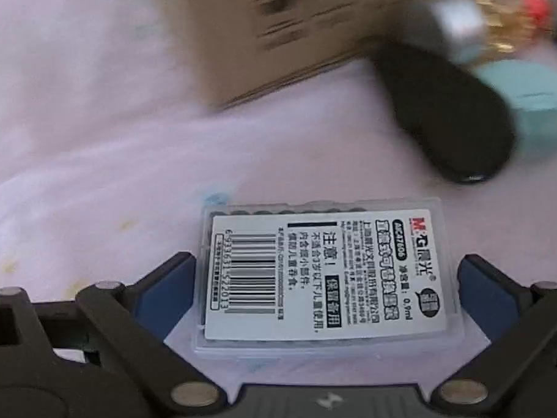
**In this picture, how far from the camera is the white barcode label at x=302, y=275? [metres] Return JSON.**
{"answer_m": 0.139}

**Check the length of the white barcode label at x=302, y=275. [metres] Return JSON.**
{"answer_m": 0.075}

